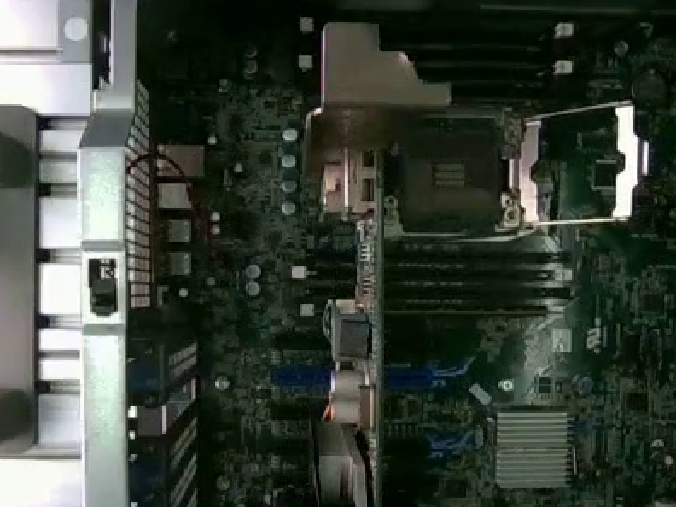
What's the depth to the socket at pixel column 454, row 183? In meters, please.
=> 0.394 meters
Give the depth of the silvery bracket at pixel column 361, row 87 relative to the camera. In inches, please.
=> 4.7 inches
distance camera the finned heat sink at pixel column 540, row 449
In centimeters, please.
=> 38.5 centimeters
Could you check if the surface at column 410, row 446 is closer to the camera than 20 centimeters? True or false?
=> False
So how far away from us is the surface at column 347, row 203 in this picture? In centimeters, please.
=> 15.1 centimeters
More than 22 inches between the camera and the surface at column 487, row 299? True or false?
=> False
